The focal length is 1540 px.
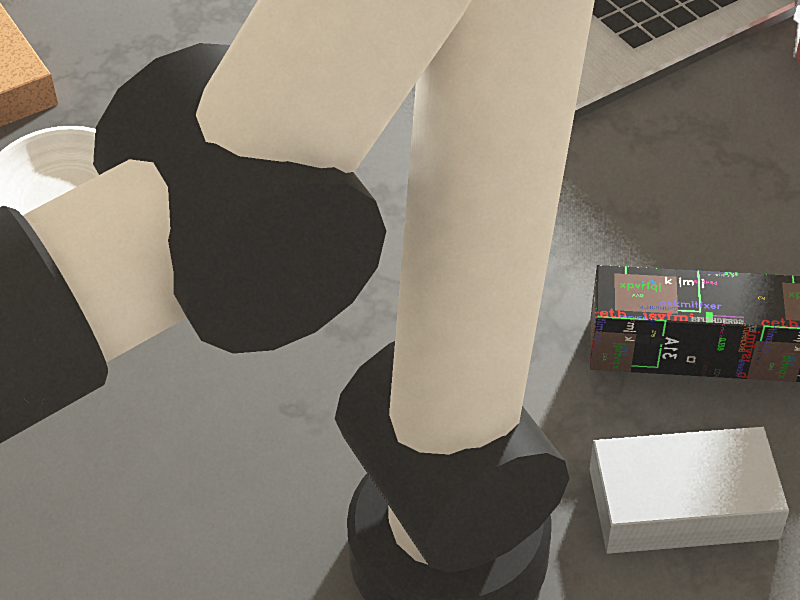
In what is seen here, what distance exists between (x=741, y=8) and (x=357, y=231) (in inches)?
23.23

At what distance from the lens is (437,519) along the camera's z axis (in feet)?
2.150

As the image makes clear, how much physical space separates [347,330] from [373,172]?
129 mm

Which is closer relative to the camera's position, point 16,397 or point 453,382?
point 16,397

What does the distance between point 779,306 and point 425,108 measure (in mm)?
344

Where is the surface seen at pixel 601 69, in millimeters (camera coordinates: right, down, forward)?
(131, -149, 997)

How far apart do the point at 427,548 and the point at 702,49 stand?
18.74 inches

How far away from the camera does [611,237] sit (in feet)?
3.001

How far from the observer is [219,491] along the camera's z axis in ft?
2.625

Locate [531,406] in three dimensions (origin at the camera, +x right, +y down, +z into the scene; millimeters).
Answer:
(71, 58, 833)

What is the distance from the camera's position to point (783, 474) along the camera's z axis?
80.1 centimetres

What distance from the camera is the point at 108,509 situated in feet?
2.605

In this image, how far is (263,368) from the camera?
85.4cm

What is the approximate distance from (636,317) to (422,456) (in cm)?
19.8

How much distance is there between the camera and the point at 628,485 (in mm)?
766

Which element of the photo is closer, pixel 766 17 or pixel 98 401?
pixel 98 401

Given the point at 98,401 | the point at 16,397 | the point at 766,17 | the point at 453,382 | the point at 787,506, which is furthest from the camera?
the point at 766,17

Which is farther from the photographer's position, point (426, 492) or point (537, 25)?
point (426, 492)

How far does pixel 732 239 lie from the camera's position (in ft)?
2.992

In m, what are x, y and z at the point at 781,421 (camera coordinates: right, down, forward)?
(0.204, 0.065, 0.824)

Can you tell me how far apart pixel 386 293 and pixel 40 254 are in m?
0.409

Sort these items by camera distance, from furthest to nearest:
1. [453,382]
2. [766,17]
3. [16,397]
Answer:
[766,17] → [453,382] → [16,397]

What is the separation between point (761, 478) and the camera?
767 mm
